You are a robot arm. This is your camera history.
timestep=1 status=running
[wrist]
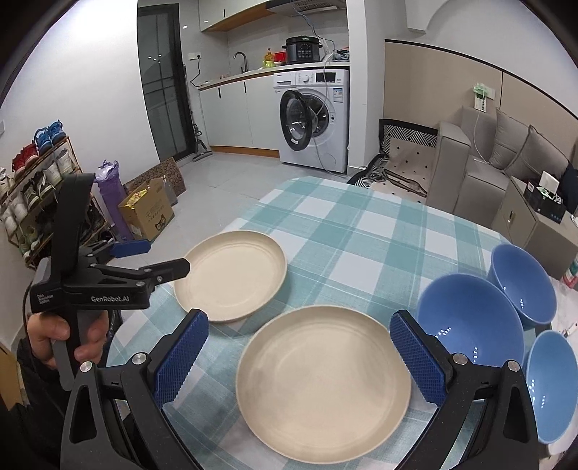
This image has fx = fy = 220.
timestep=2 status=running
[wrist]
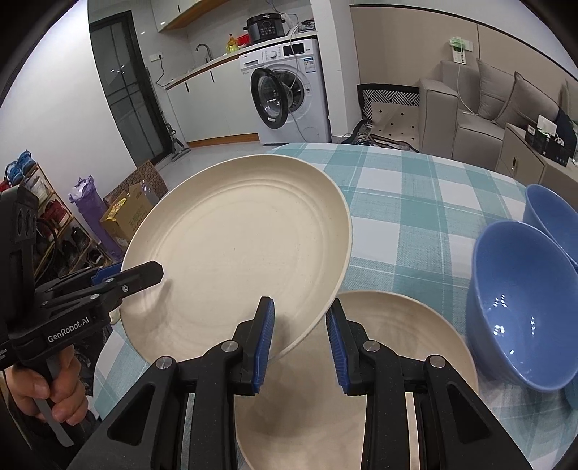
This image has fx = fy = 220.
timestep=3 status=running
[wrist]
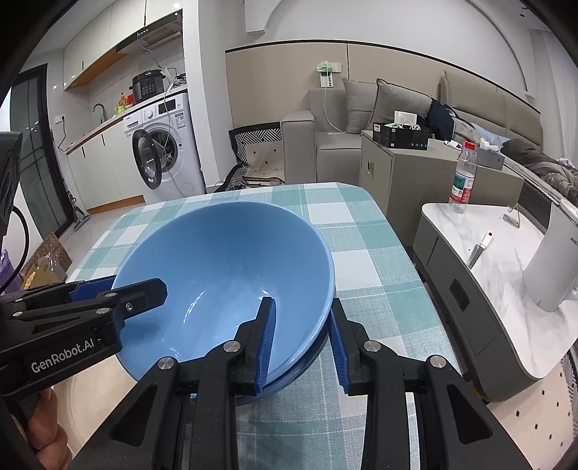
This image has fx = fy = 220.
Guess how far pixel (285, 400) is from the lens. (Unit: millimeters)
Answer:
~165 millimetres.
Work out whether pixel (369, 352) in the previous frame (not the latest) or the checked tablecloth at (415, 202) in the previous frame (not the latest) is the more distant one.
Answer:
The checked tablecloth at (415, 202) in the previous frame (not the latest).
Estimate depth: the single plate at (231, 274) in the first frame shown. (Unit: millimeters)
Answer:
~370 millimetres.
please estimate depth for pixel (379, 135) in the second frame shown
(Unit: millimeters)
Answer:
~1545 millimetres.
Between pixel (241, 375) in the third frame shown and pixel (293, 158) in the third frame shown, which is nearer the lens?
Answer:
Pixel (241, 375) in the third frame shown.
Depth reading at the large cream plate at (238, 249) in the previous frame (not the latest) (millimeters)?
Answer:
~167 millimetres.
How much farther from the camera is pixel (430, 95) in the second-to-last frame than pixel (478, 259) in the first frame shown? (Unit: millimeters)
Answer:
405 millimetres.
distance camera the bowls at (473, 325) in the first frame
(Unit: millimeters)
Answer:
~227 millimetres.
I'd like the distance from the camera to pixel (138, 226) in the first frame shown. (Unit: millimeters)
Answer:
~1088 millimetres.
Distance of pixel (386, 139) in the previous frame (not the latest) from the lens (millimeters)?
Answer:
~1487 millimetres.
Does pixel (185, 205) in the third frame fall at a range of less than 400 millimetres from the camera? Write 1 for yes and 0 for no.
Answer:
0
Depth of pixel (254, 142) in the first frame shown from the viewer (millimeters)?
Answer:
~2044 millimetres.
